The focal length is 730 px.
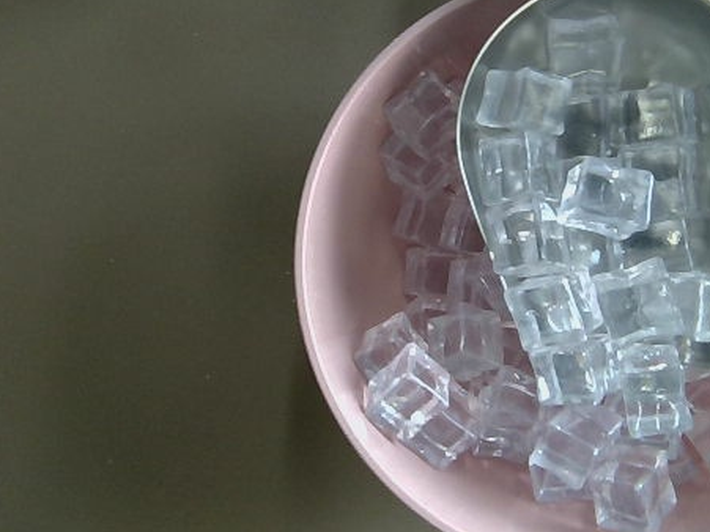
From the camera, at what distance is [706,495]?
0.831ft

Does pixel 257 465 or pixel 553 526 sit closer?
pixel 553 526

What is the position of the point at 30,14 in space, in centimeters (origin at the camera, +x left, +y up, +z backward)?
(15.1, 11.7, -34.3)

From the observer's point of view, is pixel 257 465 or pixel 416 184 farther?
pixel 257 465

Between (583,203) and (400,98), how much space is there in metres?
0.077

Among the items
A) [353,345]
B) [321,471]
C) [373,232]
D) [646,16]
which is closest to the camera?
[646,16]

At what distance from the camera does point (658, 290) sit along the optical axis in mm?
242

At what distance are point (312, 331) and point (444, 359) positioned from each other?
6.6cm

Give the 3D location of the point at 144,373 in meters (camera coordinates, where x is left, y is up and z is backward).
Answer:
(0.093, -0.047, -0.328)

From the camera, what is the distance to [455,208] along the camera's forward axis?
29.5cm

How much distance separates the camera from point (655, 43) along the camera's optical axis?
0.243 metres

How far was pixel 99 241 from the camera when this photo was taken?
334 mm

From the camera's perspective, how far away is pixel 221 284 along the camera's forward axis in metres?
0.332

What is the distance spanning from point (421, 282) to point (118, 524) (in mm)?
167

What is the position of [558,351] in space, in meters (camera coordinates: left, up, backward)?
(-0.069, -0.029, -0.245)

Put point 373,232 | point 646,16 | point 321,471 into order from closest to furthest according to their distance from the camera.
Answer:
1. point 646,16
2. point 373,232
3. point 321,471

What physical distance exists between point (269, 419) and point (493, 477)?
102mm

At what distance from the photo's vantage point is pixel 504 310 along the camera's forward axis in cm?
27.0

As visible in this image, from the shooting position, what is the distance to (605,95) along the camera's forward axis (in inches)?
9.91

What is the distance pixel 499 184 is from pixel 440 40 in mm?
55

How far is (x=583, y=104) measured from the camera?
25.1 centimetres

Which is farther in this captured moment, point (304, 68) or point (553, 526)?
point (304, 68)

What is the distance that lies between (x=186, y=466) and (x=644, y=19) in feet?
0.841
